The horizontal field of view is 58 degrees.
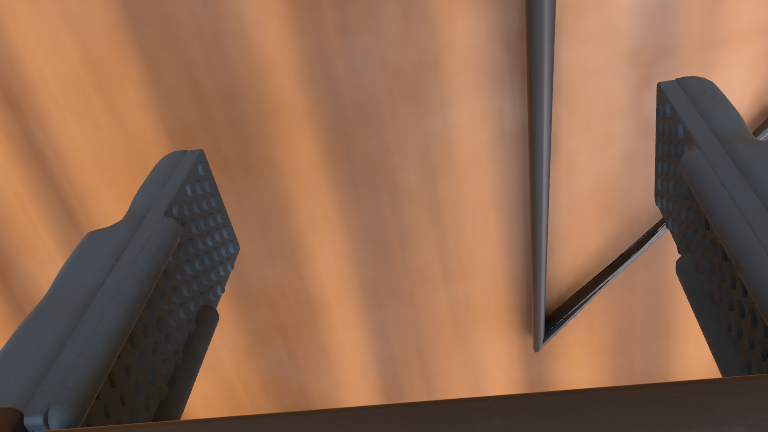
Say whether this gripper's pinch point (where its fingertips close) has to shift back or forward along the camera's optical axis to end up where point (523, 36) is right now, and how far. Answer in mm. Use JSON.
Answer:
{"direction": "forward", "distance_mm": 53}

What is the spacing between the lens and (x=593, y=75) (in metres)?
0.211

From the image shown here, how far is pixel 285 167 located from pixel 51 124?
0.079m

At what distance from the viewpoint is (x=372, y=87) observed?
8.59 inches

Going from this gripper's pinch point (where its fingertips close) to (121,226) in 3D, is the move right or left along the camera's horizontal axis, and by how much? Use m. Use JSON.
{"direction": "left", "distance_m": 0.058}

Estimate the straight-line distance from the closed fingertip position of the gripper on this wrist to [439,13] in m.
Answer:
0.071

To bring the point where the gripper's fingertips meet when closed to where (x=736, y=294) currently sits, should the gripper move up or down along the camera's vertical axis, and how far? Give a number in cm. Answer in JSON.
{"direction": "down", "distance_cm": 2.1}

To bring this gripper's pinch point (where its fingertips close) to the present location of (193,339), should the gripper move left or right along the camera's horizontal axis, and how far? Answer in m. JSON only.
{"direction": "left", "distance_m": 0.046}

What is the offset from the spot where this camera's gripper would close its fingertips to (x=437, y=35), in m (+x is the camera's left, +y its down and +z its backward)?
(-0.006, -0.044, -0.055)

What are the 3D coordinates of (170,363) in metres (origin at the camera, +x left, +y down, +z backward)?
(0.038, 0.026, -0.126)

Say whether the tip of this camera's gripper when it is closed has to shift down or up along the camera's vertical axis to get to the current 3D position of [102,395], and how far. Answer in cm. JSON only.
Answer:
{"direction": "down", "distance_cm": 3.6}

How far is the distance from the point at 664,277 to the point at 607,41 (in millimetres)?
94

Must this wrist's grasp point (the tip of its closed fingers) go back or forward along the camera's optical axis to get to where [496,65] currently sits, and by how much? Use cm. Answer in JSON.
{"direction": "forward", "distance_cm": 5.8}

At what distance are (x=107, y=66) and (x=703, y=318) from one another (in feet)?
0.612

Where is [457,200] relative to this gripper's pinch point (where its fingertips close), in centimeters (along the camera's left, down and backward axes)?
(-1.6, 0.4, -8.6)

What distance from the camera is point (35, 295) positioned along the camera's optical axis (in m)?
0.278

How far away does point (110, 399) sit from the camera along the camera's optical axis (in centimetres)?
10.7

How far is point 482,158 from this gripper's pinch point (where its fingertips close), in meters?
0.080

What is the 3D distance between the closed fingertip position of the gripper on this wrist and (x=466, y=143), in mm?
77

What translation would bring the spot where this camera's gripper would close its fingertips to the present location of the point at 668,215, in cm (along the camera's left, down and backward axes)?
(-4.7, 0.9, 1.3)
